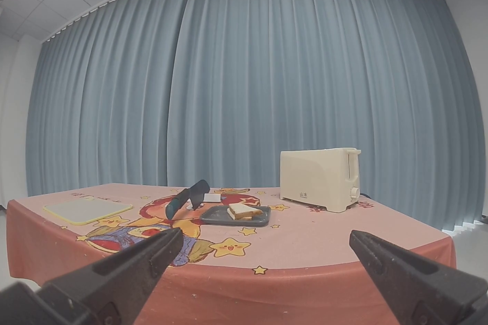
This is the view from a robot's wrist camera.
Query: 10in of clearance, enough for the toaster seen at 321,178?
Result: yes
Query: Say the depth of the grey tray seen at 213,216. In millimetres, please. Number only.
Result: 392
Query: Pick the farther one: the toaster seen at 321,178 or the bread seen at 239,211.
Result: toaster
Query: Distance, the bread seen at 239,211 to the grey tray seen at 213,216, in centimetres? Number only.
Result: 6.5
